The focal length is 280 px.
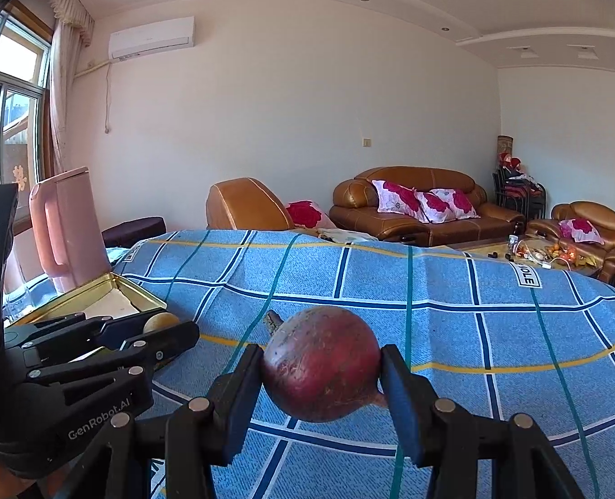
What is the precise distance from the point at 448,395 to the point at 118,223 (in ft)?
8.95

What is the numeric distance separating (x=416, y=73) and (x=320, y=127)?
1477 millimetres

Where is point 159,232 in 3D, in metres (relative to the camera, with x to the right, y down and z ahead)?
(-1.100, -0.146, 1.863)

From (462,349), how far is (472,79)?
429.1 centimetres

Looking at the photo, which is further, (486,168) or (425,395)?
(486,168)

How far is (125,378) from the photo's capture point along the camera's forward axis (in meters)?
0.09

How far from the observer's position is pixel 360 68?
8.004 ft

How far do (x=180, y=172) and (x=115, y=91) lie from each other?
1084 millimetres

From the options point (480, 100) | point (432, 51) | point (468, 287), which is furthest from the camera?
point (480, 100)

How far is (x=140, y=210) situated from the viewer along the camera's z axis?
86.20 inches

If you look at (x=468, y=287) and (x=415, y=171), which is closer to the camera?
(x=468, y=287)

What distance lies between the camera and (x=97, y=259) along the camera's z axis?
41.9 centimetres

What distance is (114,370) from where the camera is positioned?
3.77 inches

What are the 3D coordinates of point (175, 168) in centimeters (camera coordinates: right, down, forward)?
(-116.7, -74.1, 219.8)

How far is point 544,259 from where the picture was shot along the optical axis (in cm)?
121.6

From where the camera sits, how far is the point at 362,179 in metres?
2.61

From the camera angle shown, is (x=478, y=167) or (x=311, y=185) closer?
(x=311, y=185)

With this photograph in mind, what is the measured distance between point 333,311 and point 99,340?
0.467 feet

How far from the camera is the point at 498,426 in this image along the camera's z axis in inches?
2.19

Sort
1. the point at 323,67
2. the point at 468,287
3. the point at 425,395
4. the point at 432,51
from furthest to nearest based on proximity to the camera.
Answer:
the point at 432,51 > the point at 323,67 > the point at 468,287 > the point at 425,395

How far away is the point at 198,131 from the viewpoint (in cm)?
217.1

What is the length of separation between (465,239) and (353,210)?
1.05 m

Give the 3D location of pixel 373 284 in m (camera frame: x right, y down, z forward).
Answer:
(0.072, 0.037, 0.297)
